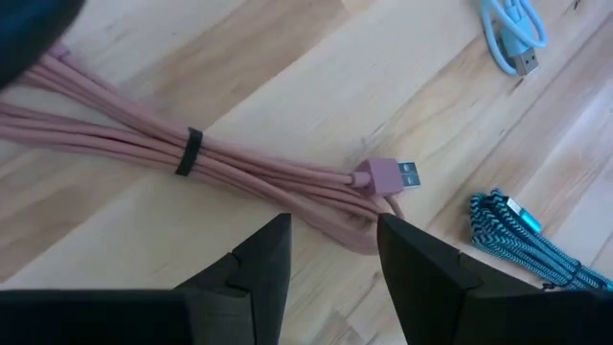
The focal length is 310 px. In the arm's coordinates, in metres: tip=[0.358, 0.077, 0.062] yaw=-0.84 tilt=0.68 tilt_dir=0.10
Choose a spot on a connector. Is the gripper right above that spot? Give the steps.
Connector: at (395, 176)
Where the gripper would land: (312, 230)
Offset right in the image ~ 0.032 m
Offset up in the image ~ 0.022 m
Image right, in the arm's axes = (cos(yaw), sin(yaw)) = (cos(-0.84), sin(-0.84)) = (0.667, -0.745)
Image up, in the arm's axes = (-sin(yaw), cos(yaw)) = (0.745, 0.667)
Move = offset right * image right + offset up * image up = 0.032 * (0.667, -0.745) + 0.022 * (0.745, 0.667) = (0.038, -0.009) m
Goal = tip + move = (0.358, 0.077) + (0.038, -0.009) = (0.396, 0.068) m
Distance to move = sqrt(0.038**2 + (-0.009)**2) = 0.039 m
Lined up (within 0.02 m)? 0.039 >= 0.02, so no
